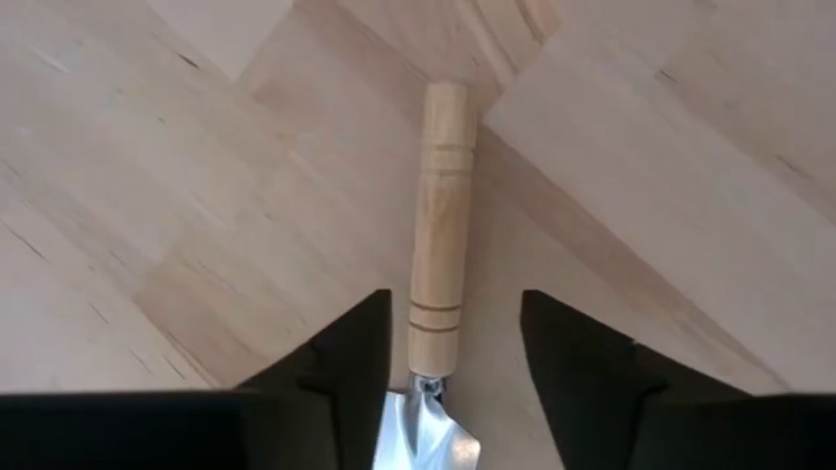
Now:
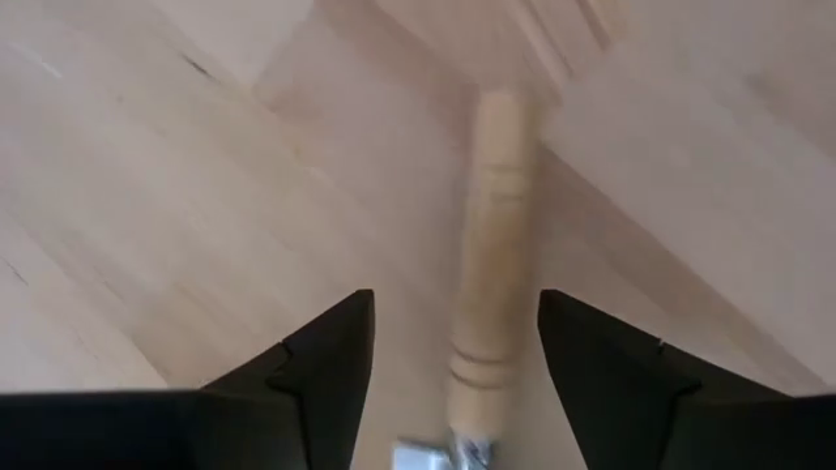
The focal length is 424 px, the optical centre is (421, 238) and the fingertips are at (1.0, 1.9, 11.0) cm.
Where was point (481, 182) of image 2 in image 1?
[430, 160]
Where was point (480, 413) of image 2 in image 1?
[433, 355]
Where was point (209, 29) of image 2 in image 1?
[200, 29]
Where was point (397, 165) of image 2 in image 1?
[361, 147]
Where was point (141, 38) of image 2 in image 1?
[139, 37]
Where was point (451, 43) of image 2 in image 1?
[406, 40]
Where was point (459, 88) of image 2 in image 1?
[412, 79]
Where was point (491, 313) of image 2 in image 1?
[440, 269]
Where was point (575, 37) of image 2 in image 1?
[514, 33]
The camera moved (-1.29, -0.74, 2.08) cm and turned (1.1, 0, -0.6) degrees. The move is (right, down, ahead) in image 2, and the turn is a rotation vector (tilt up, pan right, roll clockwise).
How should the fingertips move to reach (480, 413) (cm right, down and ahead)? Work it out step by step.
Match in image 1: (433, 355)
Lens distortion: small
With the camera's turn undone = (433, 355) rotated by (-1.1, 0, 0.6) degrees = (432, 364)
Shift in y = 364 - 413 = -49 px
Pixels from centre = 364 - 238 = 126 px
Depth = (focal length * move down - pixels from centre * move ahead) / shift = (424 * (-0.74) - 126 * 2.08) / (-49) = (-313.76 - 262.08) / (-49) = -575.84 / (-49) = 11.8 cm
Right of the camera = (x - centre x) * depth / focal length = (480 - 421) * 11.8 / 424 = 1.6 cm
Down from the camera = (y - centre y) * depth / focal length = (413 - 238) * 11.8 / 424 = 4.9 cm
From the fingertips = (right, down, depth) - fingertips = (1.6, 4.9, 11.8) - (1.0, 1.9, 11.0) = (0.6, 3.0, 0.8) cm
Between the fingers? no
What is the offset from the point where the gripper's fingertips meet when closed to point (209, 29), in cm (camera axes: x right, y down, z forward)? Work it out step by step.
Match in image 1: (200, 29)
Lens distortion: small
With the camera's turn undone = (200, 29) rotated by (-1.1, 0, 0.6) degrees = (204, 37)
Shift in y = 37 - 29 = 8 px, too small to triangulate
Estimated depth: about 13.8 cm
Right of the camera = (x - centre x) * depth / focal length = (209 - 421) * 13.8 / 424 = -6.9 cm
Down from the camera = (y - centre y) * depth / focal length = (29 - 238) * 13.8 / 424 = -6.8 cm
From the fingertips = (right, down, depth) - fingertips = (-6.9, -6.8, 13.8) - (1.0, 1.9, 11.0) = (-7.9, -8.7, 2.8) cm
Between the fingers? no
